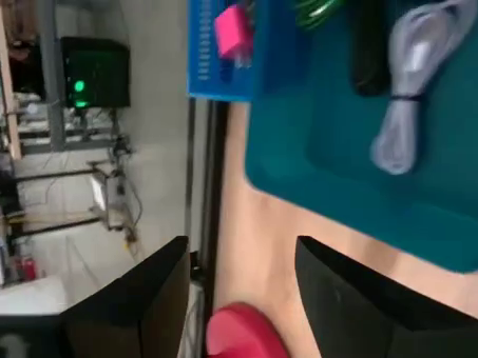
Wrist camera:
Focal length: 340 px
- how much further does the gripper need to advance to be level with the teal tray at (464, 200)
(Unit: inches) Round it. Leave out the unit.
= 4
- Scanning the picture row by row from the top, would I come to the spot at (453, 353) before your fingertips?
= no
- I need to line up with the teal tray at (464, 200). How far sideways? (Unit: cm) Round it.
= 15 to the right
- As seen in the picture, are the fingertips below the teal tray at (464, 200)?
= yes
